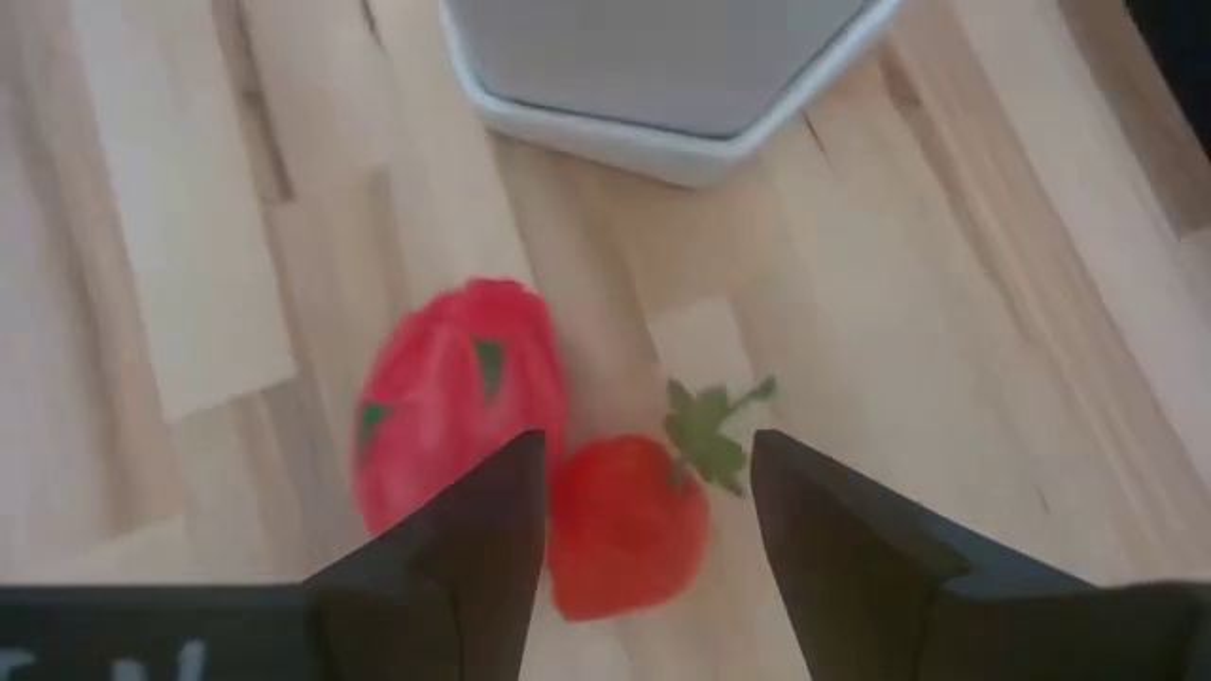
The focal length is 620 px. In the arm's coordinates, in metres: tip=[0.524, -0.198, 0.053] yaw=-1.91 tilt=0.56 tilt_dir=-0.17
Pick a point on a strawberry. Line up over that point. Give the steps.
Strawberry: pixel (629, 498)
Where the gripper would land: (662, 451)
Offset right in the image ≈ -0.007 m
Offset up in the image ≈ -0.009 m
Image right, in the arm's axes = (cos(yaw), sin(yaw)) = (cos(-1.91), sin(-1.91)) = (-0.333, -0.943)
Image up, in the arm's axes = (-sin(yaw), cos(yaw)) = (0.943, -0.333)
Move = offset right × image right + offset up × image up = -0.007 × (-0.333, -0.943) + (-0.009) × (0.943, -0.333) = (-0.006, 0.010) m
New position = tip + move = (0.524, -0.198) + (-0.006, 0.010) = (0.518, -0.188) m
Distance to move = √((-0.006)² + 0.010²) = 0.012 m
Already lined up (within 0.02 m)? 0.012 < 0.02, so yes
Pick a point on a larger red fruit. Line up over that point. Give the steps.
Larger red fruit: pixel (464, 386)
Where the gripper would land: (662, 451)
Offset right in the image ≈ -0.039 m
Offset up in the image ≈ 0.013 m
Image right, in the arm's axes = (cos(yaw), sin(yaw)) = (cos(-1.91), sin(-1.91)) = (-0.333, -0.943)
Image up, in the arm's axes = (-sin(yaw), cos(yaw)) = (0.943, -0.333)
Move = offset right × image right + offset up × image up = -0.039 × (-0.333, -0.943) + 0.013 × (0.943, -0.333) = (0.025, 0.032) m
New position = tip + move = (0.524, -0.198) + (0.025, 0.032) = (0.549, -0.166) m
Distance to move = √(0.025² + 0.032²) = 0.041 m
Already lined up (within 0.02 m)? 0.041 ≥ 0.02, so no
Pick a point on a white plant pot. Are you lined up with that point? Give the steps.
White plant pot: pixel (649, 86)
Where the gripper would land: (662, 451)
Offset right in the image ≈ -0.001 m
Offset up in the image ≈ 0.079 m
Image right, in the arm's axes = (cos(yaw), sin(yaw)) = (cos(-1.91), sin(-1.91)) = (-0.333, -0.943)
Image up, in the arm's axes = (-sin(yaw), cos(yaw)) = (0.943, -0.333)
Move = offset right × image right + offset up × image up = -0.001 × (-0.333, -0.943) + 0.079 × (0.943, -0.333) = (0.075, -0.025) m
New position = tip + move = (0.524, -0.198) + (0.075, -0.025) = (0.599, -0.223) m
Distance to move = √(0.075² + (-0.025)²) = 0.079 m
Lined up (within 0.02 m)? 0.079 ≥ 0.02, so no
